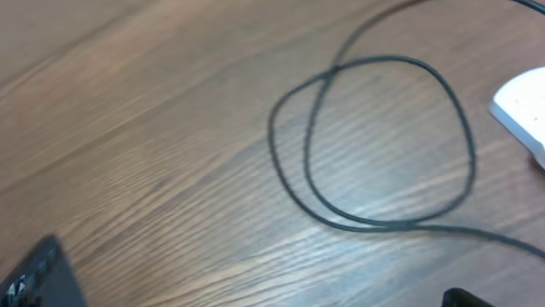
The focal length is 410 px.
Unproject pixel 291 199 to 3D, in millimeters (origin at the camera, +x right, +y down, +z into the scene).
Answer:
(19, 47, 422)

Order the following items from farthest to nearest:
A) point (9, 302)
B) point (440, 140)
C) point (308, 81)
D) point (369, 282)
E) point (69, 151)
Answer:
point (69, 151) → point (308, 81) → point (440, 140) → point (369, 282) → point (9, 302)

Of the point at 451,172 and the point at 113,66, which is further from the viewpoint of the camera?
the point at 113,66

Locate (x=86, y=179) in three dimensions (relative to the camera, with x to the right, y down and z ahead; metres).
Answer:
(-0.228, 0.031, 0.482)

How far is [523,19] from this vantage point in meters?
0.434

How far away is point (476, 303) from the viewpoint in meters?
0.085

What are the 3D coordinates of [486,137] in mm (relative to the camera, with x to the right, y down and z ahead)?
(205, -15, 403)

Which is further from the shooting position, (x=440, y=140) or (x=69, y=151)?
(x=69, y=151)

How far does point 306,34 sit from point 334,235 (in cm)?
23.5

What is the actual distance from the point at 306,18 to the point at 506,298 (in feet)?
1.158

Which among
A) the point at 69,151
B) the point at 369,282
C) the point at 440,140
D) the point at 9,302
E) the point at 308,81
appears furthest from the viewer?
the point at 69,151

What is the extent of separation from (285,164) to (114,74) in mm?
267

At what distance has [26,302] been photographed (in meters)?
0.083

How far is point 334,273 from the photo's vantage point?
39.1 cm

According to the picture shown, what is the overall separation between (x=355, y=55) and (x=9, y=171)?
1.517 feet

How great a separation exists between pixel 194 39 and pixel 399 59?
0.249m

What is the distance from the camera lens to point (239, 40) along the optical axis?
1.636 feet

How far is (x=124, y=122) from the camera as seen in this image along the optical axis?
1.627ft

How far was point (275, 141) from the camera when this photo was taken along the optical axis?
0.447 metres

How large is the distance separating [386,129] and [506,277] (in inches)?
6.71

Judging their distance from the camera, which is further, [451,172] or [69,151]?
[69,151]

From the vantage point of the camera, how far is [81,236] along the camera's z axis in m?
0.458

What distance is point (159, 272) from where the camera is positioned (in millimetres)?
426
